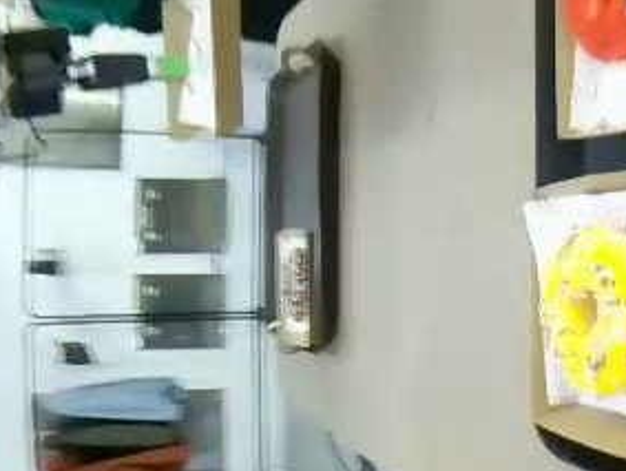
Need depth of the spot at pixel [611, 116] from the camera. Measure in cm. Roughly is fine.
Its depth is about 40cm.
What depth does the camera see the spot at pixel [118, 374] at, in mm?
That's 4224mm.
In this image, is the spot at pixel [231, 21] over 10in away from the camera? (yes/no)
yes
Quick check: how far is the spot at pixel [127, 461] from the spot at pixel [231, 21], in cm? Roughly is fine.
About 379cm, straight-line.
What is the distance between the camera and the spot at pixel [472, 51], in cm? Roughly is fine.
I'd estimate 63cm.
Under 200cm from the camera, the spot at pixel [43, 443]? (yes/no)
no
